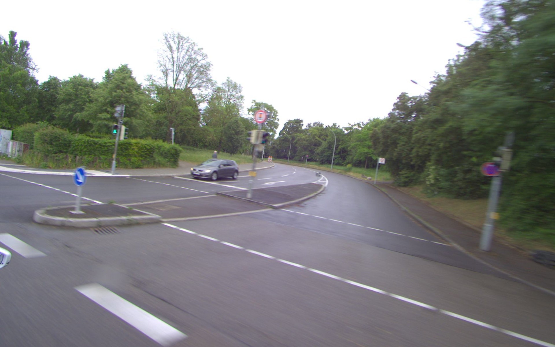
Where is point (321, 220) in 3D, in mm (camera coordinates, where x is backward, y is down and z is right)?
(-10439, 1385, 1582)

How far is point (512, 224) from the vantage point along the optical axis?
10.9 meters

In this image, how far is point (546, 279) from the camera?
6.63 metres

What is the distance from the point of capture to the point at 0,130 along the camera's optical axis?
934 inches

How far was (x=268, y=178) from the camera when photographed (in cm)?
2598

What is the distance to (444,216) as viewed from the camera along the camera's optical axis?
15.1 meters

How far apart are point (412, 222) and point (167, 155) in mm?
18738

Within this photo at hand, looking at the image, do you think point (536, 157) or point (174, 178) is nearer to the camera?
point (536, 157)

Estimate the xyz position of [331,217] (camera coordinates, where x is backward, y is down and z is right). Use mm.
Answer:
(-11583, 1398, 2141)

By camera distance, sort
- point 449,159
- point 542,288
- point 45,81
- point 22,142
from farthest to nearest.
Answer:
point 45,81
point 22,142
point 449,159
point 542,288

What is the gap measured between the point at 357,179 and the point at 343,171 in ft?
44.8

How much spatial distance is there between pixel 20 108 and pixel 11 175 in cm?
1806

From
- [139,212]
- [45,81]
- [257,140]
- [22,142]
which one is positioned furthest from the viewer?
[257,140]

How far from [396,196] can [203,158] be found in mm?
20017

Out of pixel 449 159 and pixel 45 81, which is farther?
pixel 45 81

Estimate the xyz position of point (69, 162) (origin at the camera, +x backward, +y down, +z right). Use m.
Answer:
(-18.38, -1.14, -13.46)

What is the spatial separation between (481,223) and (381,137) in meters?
21.9

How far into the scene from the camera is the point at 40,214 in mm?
6231

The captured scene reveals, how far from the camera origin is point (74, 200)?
8886 mm

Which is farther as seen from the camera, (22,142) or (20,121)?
(20,121)

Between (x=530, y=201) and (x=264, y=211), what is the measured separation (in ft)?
33.4

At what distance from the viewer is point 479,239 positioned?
407 inches

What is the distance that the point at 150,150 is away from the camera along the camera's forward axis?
21.4m
